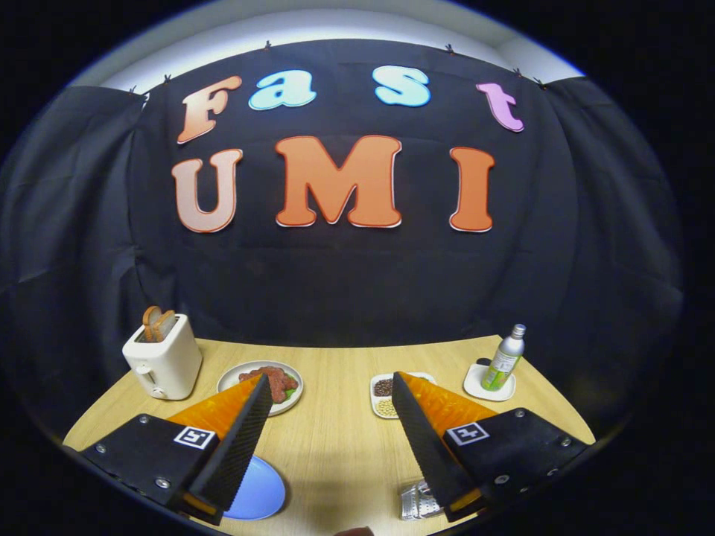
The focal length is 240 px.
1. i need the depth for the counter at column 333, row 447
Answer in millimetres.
312 millimetres
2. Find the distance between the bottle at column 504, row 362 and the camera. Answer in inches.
15.9 inches
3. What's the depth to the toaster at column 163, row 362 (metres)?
0.329 metres
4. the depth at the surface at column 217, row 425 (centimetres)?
6.9 centimetres
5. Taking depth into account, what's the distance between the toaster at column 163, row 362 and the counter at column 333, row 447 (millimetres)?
374 millimetres
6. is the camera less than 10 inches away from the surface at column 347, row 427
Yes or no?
no
